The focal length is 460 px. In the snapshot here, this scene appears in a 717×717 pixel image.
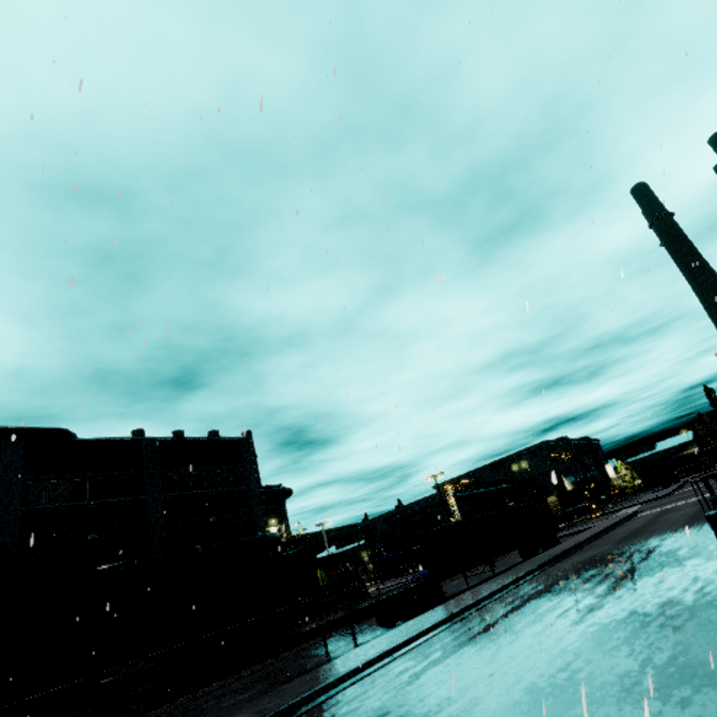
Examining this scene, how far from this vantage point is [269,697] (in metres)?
15.1

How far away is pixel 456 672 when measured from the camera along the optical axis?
465 inches

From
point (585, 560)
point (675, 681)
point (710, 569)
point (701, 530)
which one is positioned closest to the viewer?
point (675, 681)

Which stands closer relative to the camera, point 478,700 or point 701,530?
point 478,700

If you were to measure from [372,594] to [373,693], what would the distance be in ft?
151

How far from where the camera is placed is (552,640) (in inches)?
460

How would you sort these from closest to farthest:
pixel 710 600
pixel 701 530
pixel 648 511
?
pixel 710 600
pixel 701 530
pixel 648 511

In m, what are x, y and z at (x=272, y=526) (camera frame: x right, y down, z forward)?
(-10.13, 19.89, 57.72)

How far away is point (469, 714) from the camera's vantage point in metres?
8.80

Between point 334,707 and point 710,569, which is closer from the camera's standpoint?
point 334,707

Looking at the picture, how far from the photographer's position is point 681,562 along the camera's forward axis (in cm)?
1568

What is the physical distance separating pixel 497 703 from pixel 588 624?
4546mm

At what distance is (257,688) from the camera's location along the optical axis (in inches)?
787

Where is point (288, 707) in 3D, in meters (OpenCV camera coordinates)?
(-1.81, 9.19, 13.01)

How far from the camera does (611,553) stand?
23.4 m

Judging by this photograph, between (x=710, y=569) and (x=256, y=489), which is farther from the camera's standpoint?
(x=256, y=489)

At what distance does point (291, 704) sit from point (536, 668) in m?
6.86

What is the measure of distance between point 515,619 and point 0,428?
99.0 ft

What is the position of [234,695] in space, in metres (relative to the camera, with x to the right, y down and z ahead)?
(-4.86, 13.37, 19.66)

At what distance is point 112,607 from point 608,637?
28068 mm

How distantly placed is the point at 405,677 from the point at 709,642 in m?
7.75

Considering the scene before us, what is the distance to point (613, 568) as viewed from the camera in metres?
19.0

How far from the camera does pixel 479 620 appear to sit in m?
17.6
